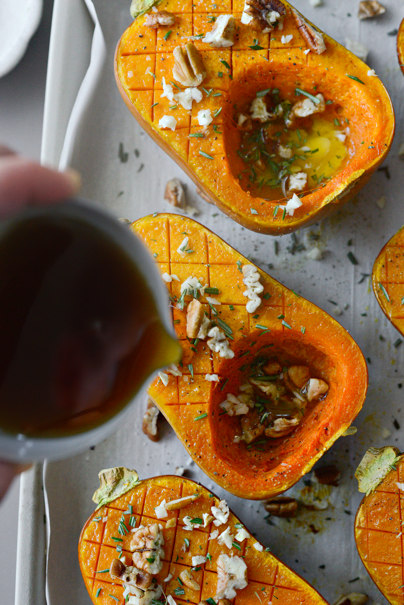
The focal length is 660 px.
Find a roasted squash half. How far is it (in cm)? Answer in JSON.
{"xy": [248, 342], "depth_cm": 36.4}
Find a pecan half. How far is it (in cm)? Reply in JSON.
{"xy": [309, 34], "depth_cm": 35.7}
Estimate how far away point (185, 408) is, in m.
0.352
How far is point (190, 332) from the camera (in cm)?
34.6
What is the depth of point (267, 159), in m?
0.400
